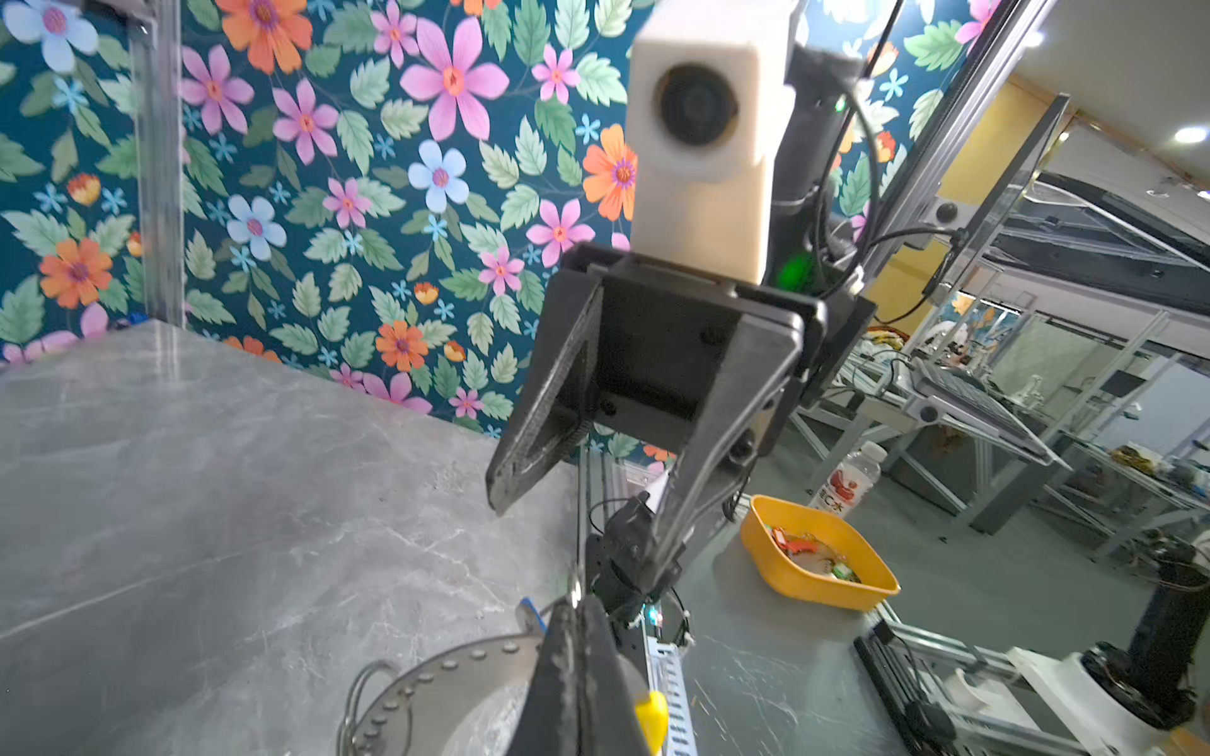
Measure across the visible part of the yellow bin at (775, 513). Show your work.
True span ≈ 26.1 cm
Edge pixels: (741, 537), (895, 577)
Span in the image = √((895 − 741)² + (577 − 537)²) = 159 px
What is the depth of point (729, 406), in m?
0.126
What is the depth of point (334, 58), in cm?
56.6
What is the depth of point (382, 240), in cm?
66.2
